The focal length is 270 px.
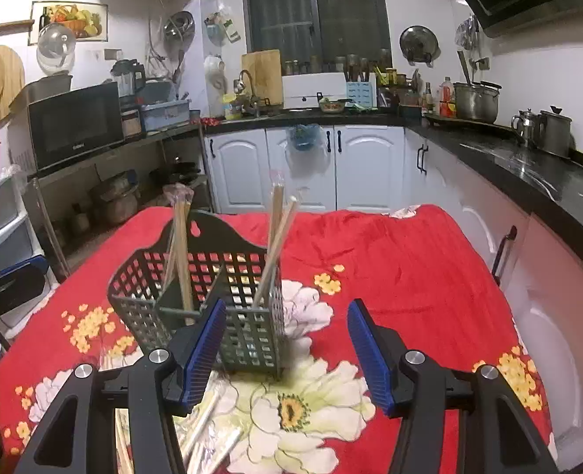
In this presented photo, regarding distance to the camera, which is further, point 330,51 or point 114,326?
point 330,51

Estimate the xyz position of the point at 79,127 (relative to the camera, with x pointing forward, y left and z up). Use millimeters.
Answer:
(702, 784, 406)

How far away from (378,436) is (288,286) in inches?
9.74

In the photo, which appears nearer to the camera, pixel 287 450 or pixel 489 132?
pixel 287 450

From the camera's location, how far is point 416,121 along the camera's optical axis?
3.876 feet

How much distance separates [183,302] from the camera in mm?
258

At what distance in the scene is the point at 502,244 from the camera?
0.36 m

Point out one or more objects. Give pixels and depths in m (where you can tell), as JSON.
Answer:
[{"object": "dark green lattice utensil caddy", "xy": [245, 336], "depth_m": 0.233}, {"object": "red floral tablecloth", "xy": [399, 265], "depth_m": 0.396}, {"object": "black countertop", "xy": [552, 178]}, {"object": "microwave", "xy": [74, 125], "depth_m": 0.685}]

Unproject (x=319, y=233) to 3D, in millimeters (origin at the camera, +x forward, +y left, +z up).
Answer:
(522, -54, 7)

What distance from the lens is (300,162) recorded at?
1588 millimetres

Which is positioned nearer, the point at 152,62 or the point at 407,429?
the point at 407,429

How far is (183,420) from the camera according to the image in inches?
8.14

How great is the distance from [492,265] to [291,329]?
419 mm

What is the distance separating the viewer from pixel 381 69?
164.3cm

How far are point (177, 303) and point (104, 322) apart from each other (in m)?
0.20

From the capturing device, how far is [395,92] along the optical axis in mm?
1613

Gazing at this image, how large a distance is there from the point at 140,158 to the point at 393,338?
6.146 ft

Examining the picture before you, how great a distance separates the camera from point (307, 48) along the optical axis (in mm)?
1806
